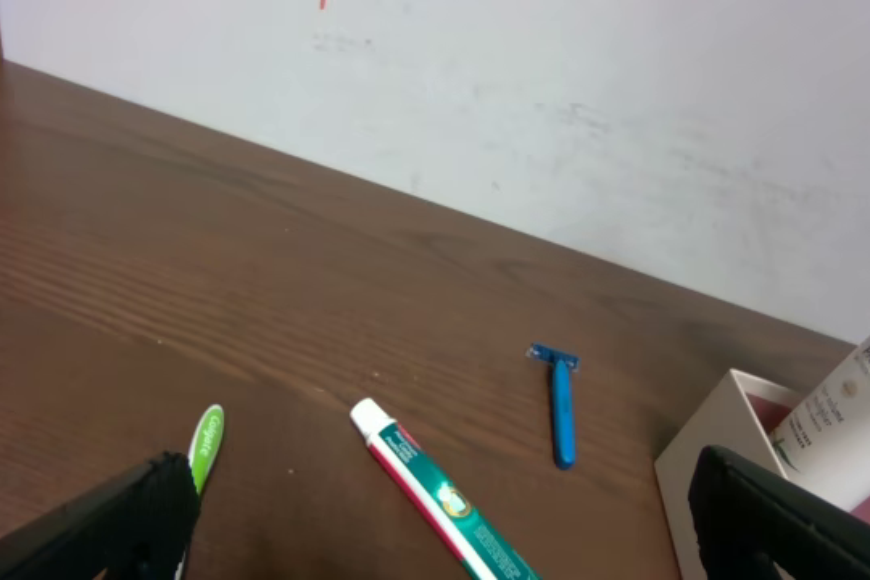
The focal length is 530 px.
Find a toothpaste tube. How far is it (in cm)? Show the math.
Position in the image: (476, 542)
Edges: (422, 514), (453, 486)
Apparent size = √((453 − 422)² + (514 − 486)²) = 42 px
Actual size ≈ 2.1 cm
Distance from the camera = focal length × actual size ÷ apparent size = 530 × 2.1 ÷ 42 = 26.5 cm
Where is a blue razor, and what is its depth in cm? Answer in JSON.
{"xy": [564, 361], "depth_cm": 40.3}
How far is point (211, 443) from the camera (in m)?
0.26
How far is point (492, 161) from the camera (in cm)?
58.2
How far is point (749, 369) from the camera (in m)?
0.51
